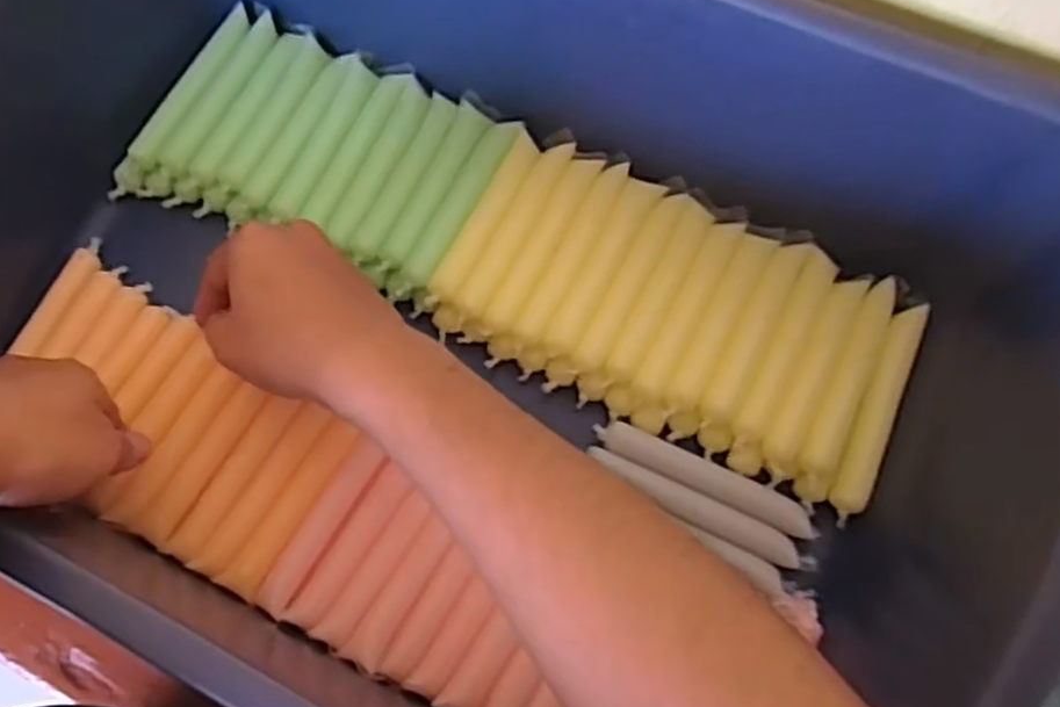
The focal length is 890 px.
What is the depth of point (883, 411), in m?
0.44
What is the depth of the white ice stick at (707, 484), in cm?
44.3
